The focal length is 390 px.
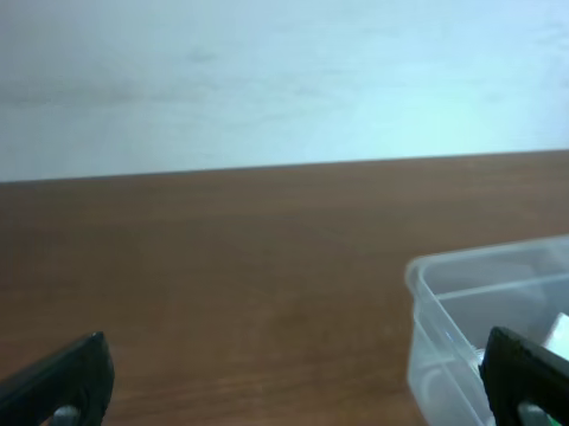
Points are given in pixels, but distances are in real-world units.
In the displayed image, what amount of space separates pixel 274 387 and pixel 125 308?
0.529 feet

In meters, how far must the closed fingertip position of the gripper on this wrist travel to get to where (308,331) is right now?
0.239

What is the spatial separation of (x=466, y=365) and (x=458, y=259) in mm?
78

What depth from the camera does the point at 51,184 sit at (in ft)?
1.917

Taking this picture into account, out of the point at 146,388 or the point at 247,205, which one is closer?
the point at 146,388

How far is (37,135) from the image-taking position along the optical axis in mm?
565

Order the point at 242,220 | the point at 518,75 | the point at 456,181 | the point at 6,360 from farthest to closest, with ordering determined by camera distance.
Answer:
the point at 518,75, the point at 456,181, the point at 242,220, the point at 6,360

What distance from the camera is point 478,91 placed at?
0.617 metres

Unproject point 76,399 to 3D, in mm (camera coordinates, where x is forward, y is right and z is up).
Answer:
(83, -44, -40)

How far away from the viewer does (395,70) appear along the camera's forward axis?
586mm

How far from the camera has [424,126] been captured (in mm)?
633

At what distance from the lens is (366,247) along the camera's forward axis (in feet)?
1.402

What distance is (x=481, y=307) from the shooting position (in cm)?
25.8

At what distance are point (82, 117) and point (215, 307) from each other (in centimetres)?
38.0

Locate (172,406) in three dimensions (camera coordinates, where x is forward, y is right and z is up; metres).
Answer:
(0.268, -0.077, -0.134)

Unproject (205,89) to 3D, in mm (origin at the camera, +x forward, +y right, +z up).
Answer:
(566, -114, 180)

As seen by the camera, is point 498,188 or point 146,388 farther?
point 498,188

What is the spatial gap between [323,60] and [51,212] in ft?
1.400

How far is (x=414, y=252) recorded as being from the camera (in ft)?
1.374

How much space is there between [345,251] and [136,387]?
0.240 meters

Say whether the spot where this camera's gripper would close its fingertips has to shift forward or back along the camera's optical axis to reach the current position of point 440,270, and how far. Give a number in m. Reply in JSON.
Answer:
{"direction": "forward", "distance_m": 0.137}

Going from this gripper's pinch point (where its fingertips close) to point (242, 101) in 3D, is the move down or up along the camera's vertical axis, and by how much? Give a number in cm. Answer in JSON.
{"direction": "up", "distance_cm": 20.2}

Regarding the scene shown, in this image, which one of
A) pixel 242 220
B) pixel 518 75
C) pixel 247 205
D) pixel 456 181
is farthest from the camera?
pixel 518 75

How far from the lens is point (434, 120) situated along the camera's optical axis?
24.84 inches

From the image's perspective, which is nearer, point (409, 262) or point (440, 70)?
point (409, 262)

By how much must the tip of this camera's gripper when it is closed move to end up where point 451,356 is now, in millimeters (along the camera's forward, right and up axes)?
(94, 81, -39)

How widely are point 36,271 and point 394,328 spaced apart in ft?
1.174
